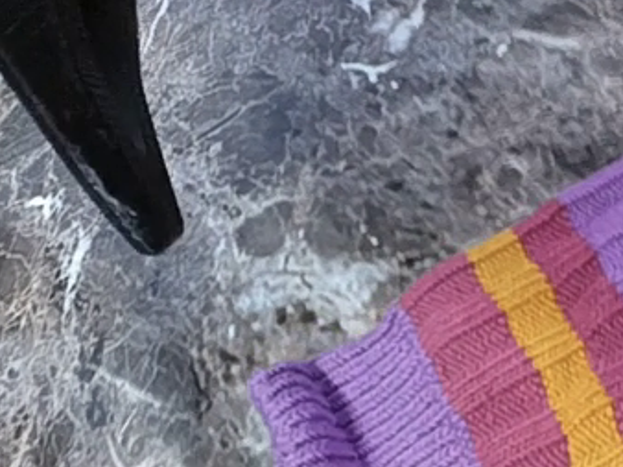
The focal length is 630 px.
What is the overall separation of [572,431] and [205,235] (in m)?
0.110

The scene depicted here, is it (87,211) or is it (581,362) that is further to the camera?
(87,211)

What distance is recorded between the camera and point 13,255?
229 mm

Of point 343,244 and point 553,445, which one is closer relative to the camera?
point 553,445

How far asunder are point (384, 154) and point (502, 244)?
0.046 m

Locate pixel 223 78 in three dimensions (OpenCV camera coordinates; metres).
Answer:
(-0.029, -0.050, 0.200)

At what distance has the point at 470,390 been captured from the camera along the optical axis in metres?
0.099

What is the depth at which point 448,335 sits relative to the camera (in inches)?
4.17

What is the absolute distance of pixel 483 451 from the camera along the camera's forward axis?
0.303 feet

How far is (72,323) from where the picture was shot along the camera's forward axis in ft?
0.606

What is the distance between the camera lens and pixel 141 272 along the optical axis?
0.177 metres

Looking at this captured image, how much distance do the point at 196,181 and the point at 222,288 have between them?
0.133ft

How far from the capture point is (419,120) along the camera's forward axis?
146 millimetres

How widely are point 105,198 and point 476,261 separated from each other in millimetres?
64

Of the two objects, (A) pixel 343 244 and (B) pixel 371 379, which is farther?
(A) pixel 343 244

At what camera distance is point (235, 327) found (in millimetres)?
146

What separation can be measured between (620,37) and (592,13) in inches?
0.44

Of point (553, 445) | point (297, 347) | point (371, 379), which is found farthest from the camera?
point (297, 347)

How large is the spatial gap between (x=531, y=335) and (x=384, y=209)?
0.165ft

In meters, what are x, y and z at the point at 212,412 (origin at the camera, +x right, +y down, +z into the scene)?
(-0.023, 0.040, 0.138)

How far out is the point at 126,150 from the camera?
3.76 inches

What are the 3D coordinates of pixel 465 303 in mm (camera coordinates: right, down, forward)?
(27, 12, 107)

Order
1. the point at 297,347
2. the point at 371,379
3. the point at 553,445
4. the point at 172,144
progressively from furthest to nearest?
the point at 172,144 > the point at 297,347 > the point at 371,379 > the point at 553,445
